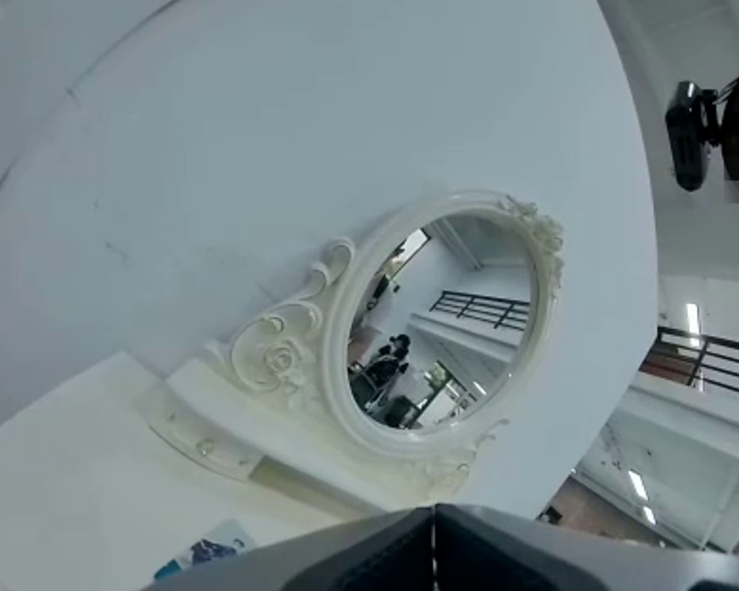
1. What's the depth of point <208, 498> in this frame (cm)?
32.0 cm.
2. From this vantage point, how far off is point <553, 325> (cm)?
72.0 cm.
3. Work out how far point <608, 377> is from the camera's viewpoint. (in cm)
83.5 cm.
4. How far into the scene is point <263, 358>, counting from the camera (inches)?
19.9 in.
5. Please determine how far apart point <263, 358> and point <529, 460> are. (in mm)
854 mm.
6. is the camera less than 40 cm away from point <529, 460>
No.
